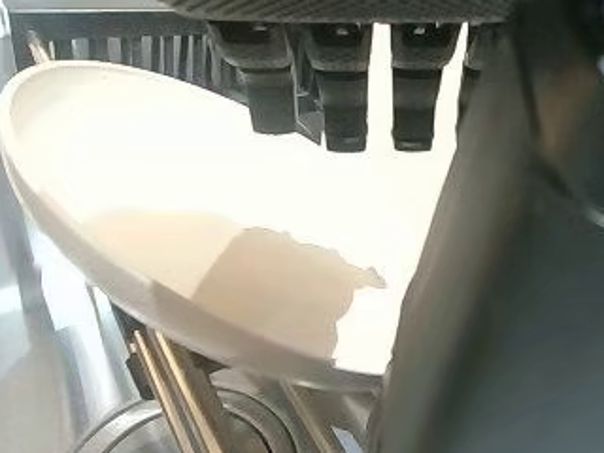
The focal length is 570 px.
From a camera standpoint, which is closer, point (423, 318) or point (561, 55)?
point (561, 55)

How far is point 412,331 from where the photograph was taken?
72 millimetres

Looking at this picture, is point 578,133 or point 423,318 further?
point 423,318

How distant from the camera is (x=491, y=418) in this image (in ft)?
0.201

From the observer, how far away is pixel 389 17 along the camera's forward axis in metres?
0.080

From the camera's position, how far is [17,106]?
23.6 centimetres

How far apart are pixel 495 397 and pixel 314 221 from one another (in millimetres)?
201

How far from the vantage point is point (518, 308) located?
0.053 m

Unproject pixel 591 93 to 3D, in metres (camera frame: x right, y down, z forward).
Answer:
(0.024, -0.011, 0.044)

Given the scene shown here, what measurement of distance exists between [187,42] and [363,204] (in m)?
0.202

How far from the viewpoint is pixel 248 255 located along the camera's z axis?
22.4 centimetres

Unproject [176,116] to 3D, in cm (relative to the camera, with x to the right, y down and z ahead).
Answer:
(-5.7, -5.1, 28.0)

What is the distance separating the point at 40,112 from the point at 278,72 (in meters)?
0.135

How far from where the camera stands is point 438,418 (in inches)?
2.58

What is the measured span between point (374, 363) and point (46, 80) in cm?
18.2

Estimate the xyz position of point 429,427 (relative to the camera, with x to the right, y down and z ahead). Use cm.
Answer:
(1.5, 2.4, 6.7)

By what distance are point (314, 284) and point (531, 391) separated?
0.524 feet

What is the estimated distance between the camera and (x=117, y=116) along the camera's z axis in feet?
0.872

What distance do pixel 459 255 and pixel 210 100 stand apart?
24.6 centimetres

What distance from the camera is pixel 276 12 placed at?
0.271 feet
